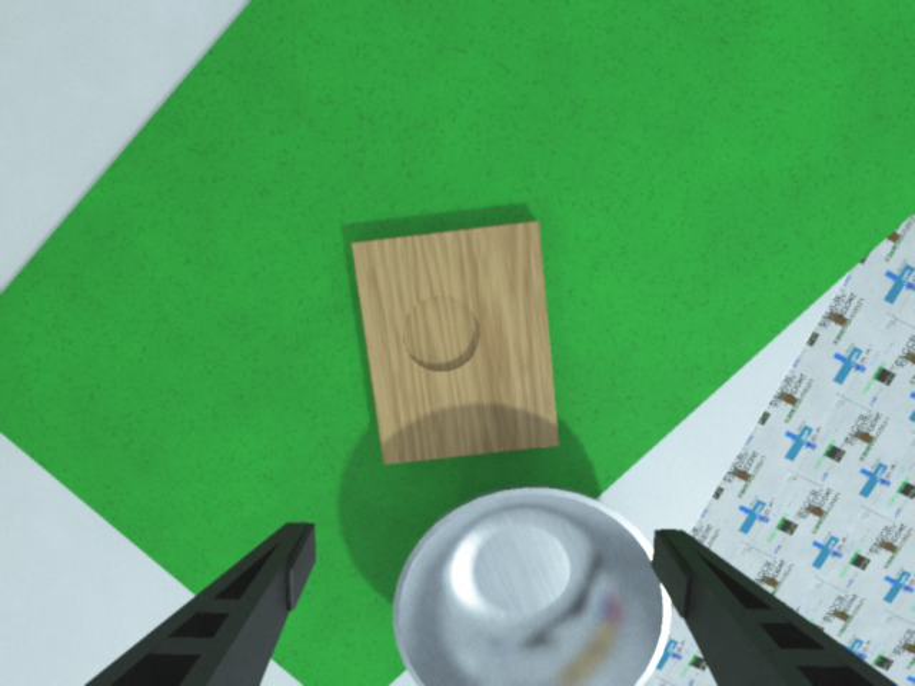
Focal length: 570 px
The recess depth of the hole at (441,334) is 0.4 centimeters.
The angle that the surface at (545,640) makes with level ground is 36°.
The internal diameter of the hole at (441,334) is 3.9 centimeters.
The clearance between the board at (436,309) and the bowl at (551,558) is 1.9 centimeters.
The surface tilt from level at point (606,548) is 44°.
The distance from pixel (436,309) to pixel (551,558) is 15.1 centimeters.
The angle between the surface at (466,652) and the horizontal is 48°.
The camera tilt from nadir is 10°.
